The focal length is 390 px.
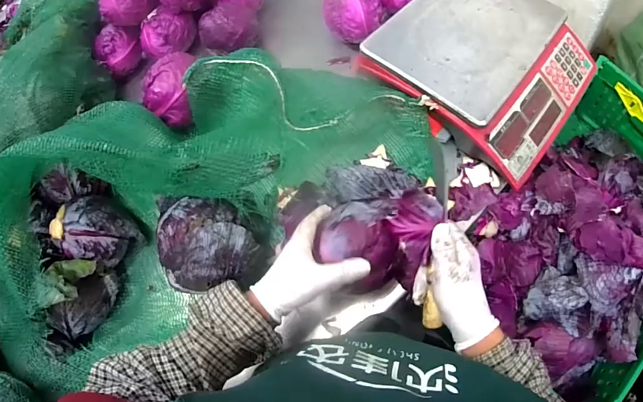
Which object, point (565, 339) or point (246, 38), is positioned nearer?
point (565, 339)

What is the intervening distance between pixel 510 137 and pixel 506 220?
0.122 m

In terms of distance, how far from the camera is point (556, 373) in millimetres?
524

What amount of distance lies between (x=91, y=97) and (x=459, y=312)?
0.687 m

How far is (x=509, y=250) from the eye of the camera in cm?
52.8

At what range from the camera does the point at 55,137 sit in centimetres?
36.4

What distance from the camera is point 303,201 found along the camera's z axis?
522 millimetres

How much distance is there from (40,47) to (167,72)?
291mm

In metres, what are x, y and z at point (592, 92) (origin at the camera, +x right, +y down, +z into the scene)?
(0.641, -0.227, 0.733)

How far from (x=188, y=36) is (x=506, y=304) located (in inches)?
29.02

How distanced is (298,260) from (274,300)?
0.050 metres

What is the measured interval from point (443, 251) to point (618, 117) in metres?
0.680

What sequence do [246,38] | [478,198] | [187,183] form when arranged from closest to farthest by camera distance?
[187,183]
[478,198]
[246,38]

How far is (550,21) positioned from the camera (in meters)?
0.493

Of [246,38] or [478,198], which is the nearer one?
[478,198]

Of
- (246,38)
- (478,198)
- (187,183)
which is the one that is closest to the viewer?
(187,183)

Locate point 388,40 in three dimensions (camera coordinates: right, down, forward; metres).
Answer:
(0.100, -0.235, 0.536)

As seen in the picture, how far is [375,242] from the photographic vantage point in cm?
42.7

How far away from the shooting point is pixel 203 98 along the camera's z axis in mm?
550

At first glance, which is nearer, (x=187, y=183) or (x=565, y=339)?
(x=187, y=183)

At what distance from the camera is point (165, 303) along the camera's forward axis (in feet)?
1.762

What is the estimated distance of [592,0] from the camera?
84.6 centimetres

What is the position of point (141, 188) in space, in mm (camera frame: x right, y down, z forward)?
(-249, -11, 503)
